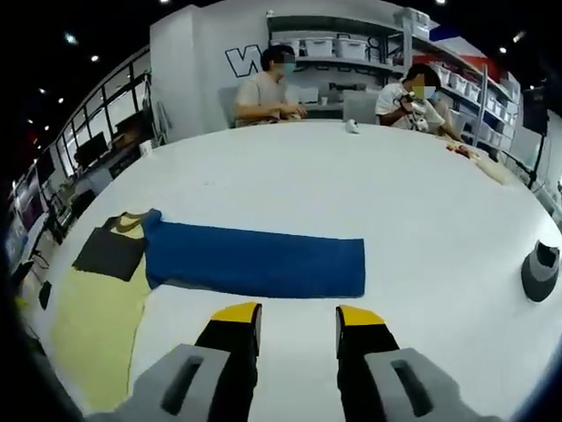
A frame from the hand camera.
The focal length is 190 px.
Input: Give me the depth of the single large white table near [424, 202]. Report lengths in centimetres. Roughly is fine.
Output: 31 centimetres
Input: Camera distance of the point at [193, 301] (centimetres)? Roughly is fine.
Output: 20 centimetres
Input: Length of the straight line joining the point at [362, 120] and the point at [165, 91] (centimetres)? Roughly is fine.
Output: 245 centimetres
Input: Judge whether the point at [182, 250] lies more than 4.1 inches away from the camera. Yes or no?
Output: yes
